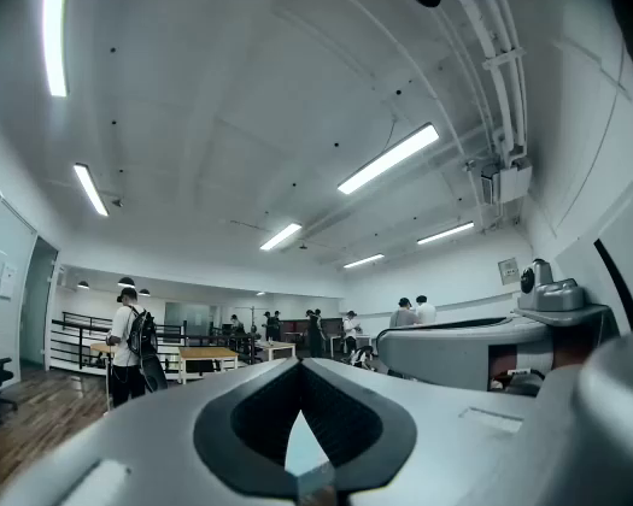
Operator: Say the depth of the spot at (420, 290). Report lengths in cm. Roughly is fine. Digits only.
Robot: 493
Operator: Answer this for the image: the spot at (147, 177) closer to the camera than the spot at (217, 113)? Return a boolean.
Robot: False
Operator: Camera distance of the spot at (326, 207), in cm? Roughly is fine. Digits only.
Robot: 386
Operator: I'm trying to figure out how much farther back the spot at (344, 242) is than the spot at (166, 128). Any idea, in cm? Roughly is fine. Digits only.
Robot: 334
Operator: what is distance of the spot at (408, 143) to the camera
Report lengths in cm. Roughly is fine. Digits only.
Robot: 156
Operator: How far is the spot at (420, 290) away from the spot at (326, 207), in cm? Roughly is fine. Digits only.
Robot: 366
